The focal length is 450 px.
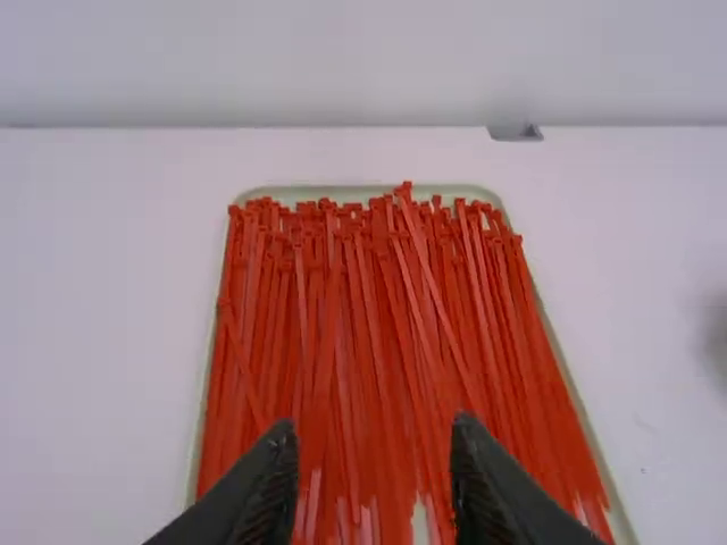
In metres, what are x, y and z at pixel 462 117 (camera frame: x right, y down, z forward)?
(0.113, -0.202, 0.561)

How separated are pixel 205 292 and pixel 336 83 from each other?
0.295 metres

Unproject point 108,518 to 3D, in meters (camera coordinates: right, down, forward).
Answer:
(-0.155, 0.141, 0.256)

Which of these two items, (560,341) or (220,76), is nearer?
(560,341)

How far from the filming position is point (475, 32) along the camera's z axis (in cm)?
48.3

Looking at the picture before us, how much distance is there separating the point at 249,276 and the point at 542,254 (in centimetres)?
26.5

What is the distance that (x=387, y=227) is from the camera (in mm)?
415

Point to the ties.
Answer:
(364,329)

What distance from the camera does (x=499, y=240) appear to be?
0.410 meters

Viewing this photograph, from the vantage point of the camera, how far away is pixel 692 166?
0.521 metres

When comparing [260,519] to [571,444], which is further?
[571,444]

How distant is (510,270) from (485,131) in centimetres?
23.3

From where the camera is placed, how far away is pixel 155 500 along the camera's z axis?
264mm

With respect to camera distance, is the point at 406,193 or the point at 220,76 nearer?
the point at 406,193

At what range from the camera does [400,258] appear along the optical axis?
1.259 feet

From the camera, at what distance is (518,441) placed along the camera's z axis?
0.295 m

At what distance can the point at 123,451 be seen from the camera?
28.0cm

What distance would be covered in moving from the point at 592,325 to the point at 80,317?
409mm
